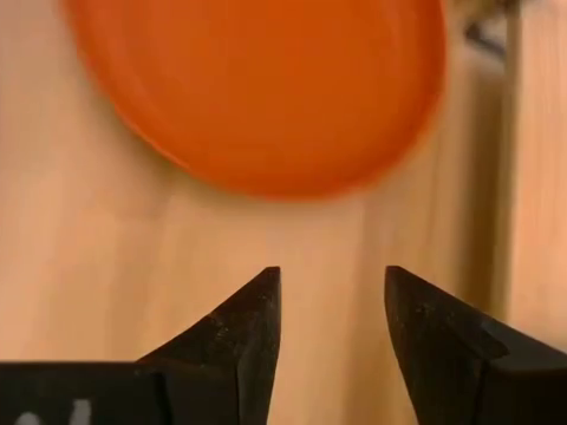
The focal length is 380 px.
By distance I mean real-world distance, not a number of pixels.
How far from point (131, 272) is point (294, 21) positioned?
6.47 inches

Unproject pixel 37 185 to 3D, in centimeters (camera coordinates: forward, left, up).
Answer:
(17.4, 10.9, 1.2)

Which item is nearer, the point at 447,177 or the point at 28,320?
the point at 28,320

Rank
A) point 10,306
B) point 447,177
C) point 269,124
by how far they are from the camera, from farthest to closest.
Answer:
1. point 447,177
2. point 269,124
3. point 10,306

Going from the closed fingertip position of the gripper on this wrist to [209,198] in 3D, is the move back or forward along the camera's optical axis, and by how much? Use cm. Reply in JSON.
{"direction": "forward", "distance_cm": 9.1}

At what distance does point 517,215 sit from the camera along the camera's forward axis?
212mm

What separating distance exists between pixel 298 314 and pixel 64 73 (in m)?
0.17

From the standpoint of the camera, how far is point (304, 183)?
0.676 ft

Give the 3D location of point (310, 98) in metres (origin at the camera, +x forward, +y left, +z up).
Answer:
(0.221, -0.016, 0.066)

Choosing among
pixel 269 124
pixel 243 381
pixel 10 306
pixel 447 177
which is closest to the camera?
pixel 243 381

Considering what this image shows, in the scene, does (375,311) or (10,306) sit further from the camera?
(375,311)

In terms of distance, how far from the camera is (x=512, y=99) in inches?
8.74

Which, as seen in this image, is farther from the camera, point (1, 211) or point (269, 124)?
point (269, 124)

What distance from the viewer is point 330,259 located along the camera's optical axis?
220mm

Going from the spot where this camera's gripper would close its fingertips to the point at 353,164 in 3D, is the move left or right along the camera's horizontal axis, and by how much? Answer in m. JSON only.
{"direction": "right", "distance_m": 0.025}

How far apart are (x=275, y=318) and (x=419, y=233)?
180mm

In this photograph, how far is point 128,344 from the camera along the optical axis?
0.596ft

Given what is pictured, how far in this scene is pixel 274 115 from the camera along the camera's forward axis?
212 mm

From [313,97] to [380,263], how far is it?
0.11 m

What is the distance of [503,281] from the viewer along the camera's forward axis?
0.688ft

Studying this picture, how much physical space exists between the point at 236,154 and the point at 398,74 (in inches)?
4.65

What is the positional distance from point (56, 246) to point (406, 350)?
0.16m

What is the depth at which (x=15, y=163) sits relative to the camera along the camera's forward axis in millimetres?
172

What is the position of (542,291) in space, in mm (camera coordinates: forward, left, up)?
(216, -152, -46)

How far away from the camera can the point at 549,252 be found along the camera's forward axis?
21.9 centimetres

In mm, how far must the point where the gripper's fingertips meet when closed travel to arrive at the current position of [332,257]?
113

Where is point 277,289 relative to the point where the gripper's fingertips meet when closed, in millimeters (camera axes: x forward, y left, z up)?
(-19, 17, 1)
